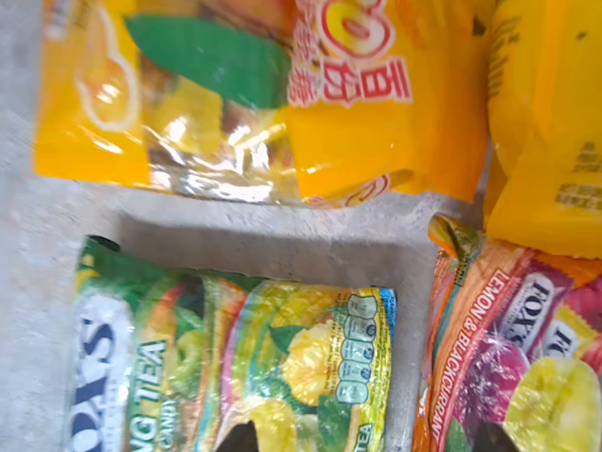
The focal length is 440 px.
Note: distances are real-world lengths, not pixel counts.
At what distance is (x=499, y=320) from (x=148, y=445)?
142mm

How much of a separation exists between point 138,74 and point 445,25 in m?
0.10

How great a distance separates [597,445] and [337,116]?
13.2cm

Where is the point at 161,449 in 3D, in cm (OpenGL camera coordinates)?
(-5.2, -8.0, -18.6)

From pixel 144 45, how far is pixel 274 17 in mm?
39

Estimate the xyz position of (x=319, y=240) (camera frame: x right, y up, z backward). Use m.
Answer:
(0.010, -0.006, -0.204)

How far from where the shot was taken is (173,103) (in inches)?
5.45

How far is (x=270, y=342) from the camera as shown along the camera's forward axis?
0.17 meters

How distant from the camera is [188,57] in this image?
13.2 centimetres

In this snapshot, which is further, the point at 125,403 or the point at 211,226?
the point at 211,226

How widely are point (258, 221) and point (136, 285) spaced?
0.183 ft

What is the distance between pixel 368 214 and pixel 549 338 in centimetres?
8.7

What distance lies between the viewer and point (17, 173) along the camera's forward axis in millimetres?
244

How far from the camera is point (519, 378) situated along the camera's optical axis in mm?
146

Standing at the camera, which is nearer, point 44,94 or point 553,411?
point 553,411

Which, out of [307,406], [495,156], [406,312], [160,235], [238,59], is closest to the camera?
[238,59]

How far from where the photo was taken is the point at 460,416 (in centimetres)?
15.8

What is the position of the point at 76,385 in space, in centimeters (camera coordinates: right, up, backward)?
(-9.2, -6.1, -20.5)

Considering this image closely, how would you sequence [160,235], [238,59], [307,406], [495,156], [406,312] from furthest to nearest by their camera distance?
[160,235] → [406,312] → [307,406] → [495,156] → [238,59]

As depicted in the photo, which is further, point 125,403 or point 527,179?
point 125,403

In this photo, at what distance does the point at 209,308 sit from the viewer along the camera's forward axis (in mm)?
184

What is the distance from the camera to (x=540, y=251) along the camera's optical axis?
0.16 meters

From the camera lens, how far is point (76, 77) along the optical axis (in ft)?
0.48
